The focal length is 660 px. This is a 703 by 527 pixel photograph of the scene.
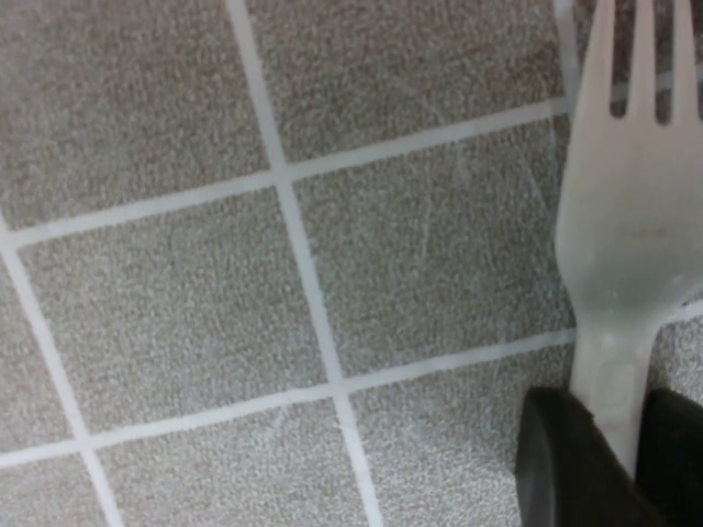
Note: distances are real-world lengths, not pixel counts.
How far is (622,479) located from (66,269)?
0.296 ft

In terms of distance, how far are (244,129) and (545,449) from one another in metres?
0.066

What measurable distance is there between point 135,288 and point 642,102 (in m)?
0.083

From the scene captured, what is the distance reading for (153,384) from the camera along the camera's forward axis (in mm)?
117

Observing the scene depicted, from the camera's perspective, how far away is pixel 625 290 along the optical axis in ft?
0.317

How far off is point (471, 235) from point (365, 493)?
5.1 cm

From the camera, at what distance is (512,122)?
104 mm

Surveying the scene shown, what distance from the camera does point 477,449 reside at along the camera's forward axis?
0.119 meters

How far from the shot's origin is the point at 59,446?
12.1cm

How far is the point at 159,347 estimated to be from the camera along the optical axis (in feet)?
0.379

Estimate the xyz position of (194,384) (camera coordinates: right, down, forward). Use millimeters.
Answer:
(-27, 20, 117)

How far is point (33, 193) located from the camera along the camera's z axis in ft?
0.358

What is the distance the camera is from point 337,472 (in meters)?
0.121

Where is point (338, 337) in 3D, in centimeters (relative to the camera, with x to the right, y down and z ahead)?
(-0.1, 1.1, 11.4)

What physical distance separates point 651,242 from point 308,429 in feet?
0.212

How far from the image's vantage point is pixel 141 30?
4.01 inches

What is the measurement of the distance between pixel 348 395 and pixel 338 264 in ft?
0.079

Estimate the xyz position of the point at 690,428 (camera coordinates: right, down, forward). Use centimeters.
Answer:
(5.0, 2.3, 9.7)
